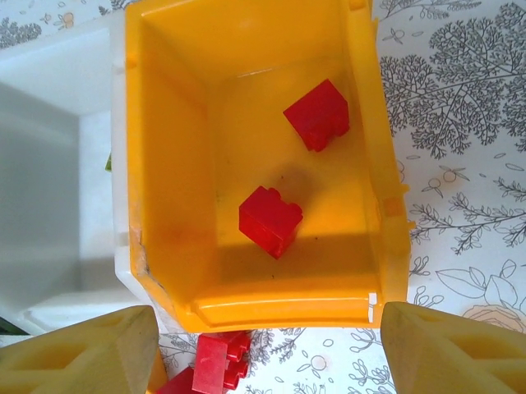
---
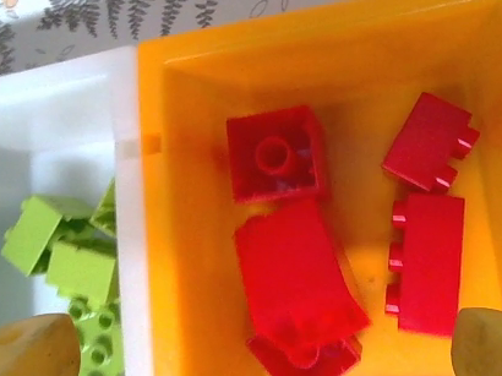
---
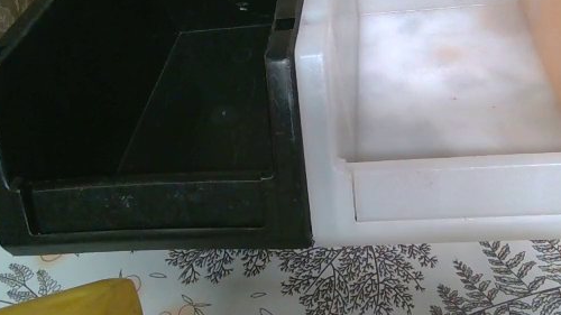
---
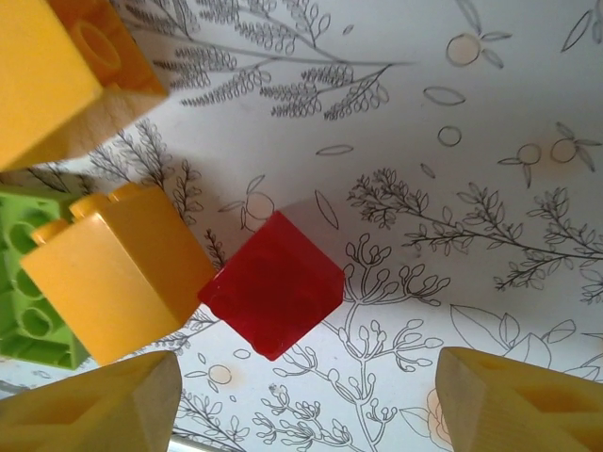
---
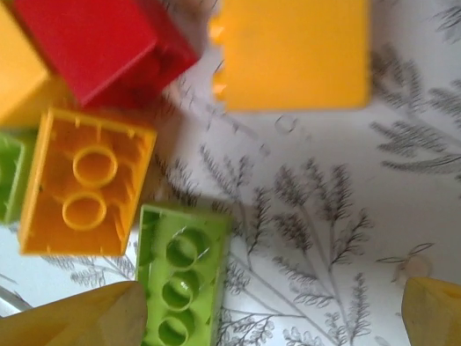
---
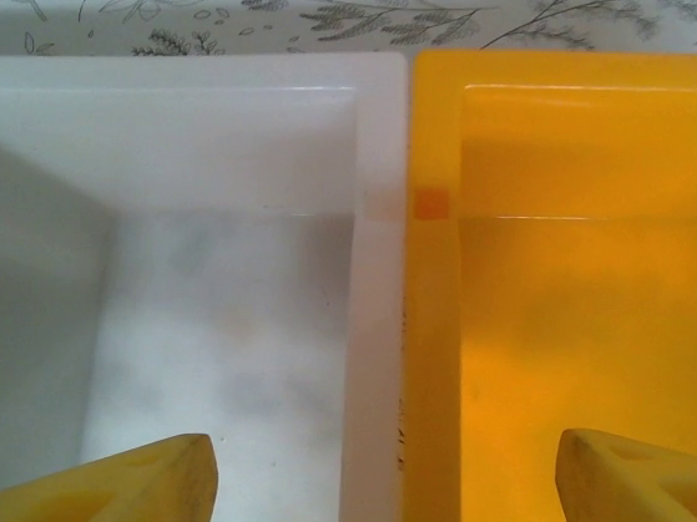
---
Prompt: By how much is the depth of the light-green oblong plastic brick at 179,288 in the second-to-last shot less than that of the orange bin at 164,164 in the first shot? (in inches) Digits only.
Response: 1.6

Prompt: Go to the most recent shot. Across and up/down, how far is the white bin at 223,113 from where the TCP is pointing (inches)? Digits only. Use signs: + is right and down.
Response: (-1.5, -2.2)

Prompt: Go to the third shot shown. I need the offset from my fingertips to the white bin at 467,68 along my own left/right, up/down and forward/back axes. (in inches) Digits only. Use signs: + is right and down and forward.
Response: (+2.5, +0.0, +6.3)

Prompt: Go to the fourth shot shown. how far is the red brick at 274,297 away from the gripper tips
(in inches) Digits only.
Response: 0.8

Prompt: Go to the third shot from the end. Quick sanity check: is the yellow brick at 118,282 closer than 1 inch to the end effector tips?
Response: no

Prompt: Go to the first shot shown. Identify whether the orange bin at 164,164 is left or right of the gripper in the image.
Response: left

